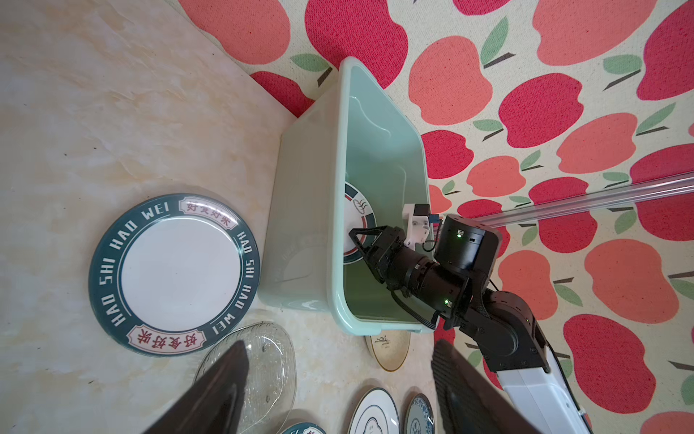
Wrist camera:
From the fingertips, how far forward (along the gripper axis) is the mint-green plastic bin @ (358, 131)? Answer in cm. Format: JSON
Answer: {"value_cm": 43.9}
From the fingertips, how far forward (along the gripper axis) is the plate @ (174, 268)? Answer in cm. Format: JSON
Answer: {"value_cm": 18.1}
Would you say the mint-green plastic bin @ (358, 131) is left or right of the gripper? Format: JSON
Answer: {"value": "right"}
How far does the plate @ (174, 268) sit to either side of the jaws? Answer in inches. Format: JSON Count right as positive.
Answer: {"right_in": -8.0}
